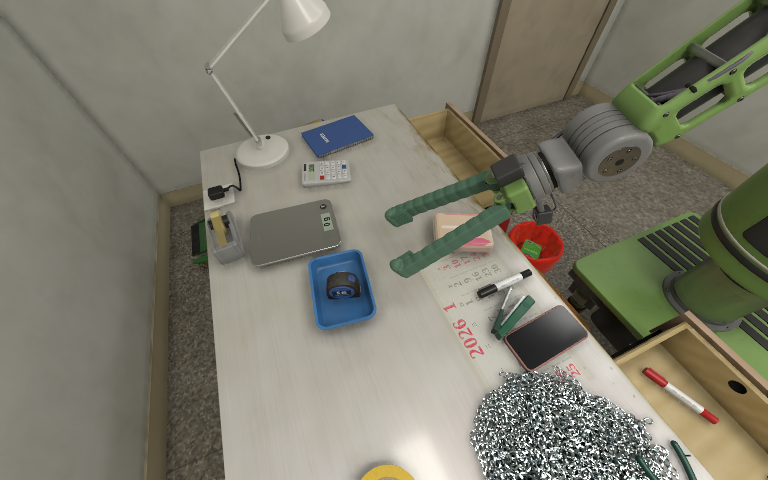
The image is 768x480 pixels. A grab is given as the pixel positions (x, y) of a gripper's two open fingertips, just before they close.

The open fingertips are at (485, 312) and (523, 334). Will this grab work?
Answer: Yes

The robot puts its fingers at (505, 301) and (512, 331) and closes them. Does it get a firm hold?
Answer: No

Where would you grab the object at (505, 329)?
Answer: [[493, 308], [523, 325]]

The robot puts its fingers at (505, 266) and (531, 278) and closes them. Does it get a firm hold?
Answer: No

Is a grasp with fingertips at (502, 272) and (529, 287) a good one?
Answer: Yes

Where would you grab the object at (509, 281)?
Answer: [[497, 275], [523, 290]]

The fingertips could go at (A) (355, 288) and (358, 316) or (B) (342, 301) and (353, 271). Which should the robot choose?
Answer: B

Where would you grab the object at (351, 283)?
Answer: [[322, 290], [363, 283]]

